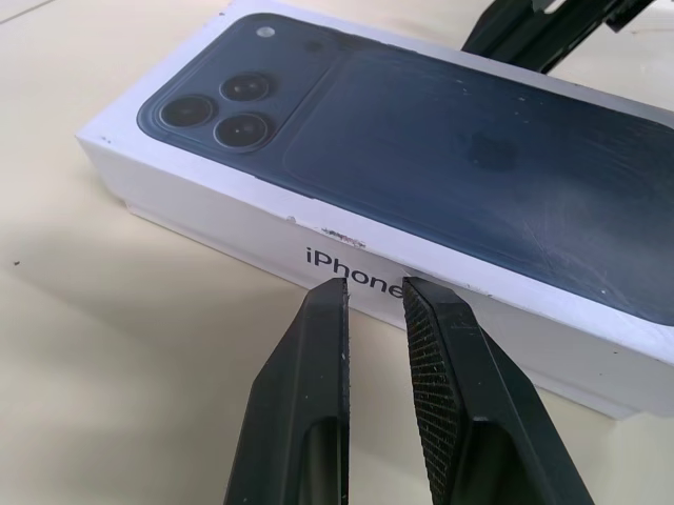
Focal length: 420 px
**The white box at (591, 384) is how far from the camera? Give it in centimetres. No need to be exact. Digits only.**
11

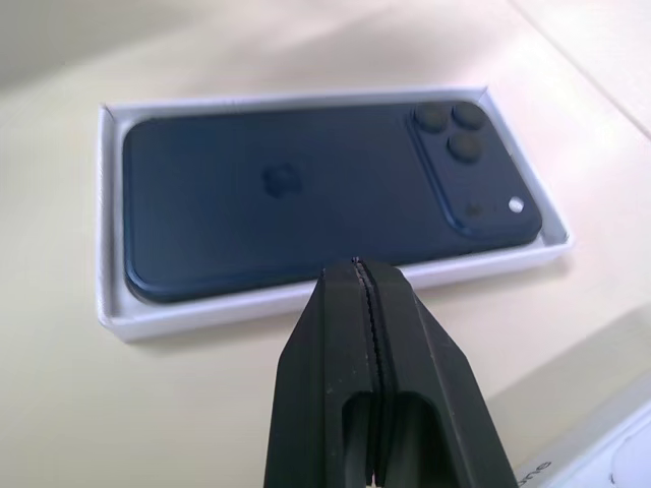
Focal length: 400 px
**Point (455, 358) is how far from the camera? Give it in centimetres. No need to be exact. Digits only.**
7

